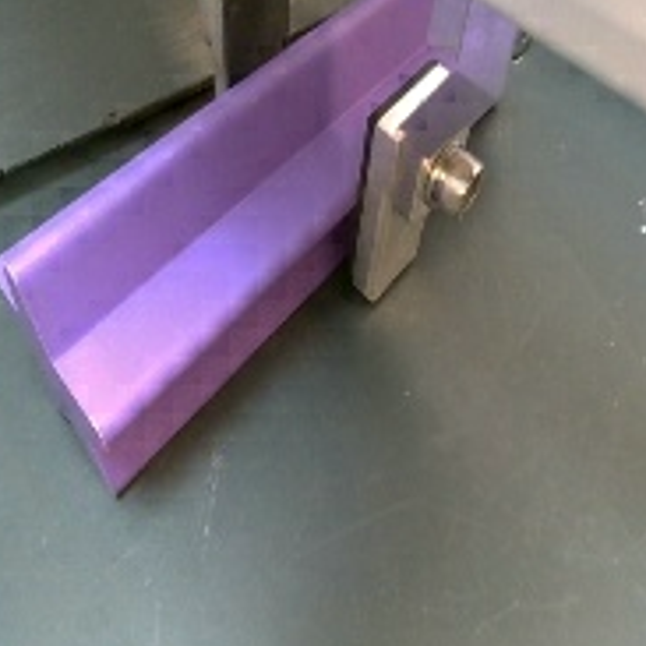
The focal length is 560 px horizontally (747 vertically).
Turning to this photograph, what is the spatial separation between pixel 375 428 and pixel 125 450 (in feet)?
0.174

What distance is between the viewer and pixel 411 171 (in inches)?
4.57

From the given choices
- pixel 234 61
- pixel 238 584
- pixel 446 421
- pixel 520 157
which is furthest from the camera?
pixel 520 157

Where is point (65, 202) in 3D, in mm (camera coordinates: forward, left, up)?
(153, 75, 26)

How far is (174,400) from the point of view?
11.4 cm

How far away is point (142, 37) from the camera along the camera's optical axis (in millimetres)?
163

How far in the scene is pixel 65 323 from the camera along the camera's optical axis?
10.6 cm

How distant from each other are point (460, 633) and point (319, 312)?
6.2cm

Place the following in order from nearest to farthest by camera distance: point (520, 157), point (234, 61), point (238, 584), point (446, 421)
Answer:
point (238, 584), point (446, 421), point (234, 61), point (520, 157)

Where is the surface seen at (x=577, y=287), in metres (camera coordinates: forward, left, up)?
(0.147, -0.065, 0.007)

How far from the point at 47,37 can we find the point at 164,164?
0.068 metres

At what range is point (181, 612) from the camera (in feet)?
0.333

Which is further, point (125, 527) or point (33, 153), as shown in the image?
point (33, 153)

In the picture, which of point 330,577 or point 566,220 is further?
point 566,220

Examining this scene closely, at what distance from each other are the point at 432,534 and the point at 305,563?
0.084 ft

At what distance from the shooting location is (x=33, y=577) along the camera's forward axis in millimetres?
103

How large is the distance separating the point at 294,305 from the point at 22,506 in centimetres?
6.8

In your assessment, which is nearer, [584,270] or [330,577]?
[330,577]

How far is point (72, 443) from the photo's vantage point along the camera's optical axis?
117 mm

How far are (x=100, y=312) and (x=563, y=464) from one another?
0.328ft

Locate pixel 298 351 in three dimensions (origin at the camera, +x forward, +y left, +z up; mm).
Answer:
(132, 6, -5)

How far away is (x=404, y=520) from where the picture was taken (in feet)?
0.371

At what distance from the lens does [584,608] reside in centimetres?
10.7
